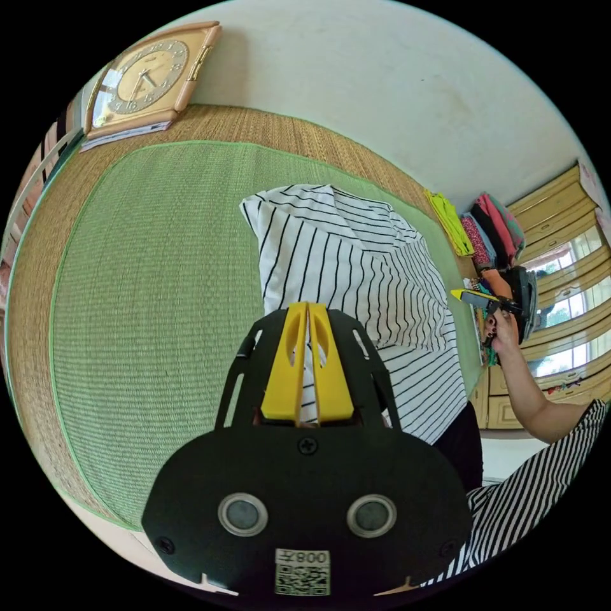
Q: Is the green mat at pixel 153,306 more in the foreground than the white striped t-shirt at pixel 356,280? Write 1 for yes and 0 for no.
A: 1
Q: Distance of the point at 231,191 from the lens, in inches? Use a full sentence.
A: The distance between the lens and the point at 231,191 is 8.0 inches.
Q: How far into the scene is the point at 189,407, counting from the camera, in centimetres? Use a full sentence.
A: Looking through the camera, the point at 189,407 is about 13.4 centimetres away.
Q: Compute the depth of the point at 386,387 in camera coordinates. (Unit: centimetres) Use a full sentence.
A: The camera sees the point at 386,387 at a depth of 7.0 centimetres.
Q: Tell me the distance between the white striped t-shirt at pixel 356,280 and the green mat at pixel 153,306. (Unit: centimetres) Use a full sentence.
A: distance from the white striped t-shirt at pixel 356,280 to the green mat at pixel 153,306 is roughly 25.6 centimetres
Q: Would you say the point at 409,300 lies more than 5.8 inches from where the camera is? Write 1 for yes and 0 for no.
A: 1
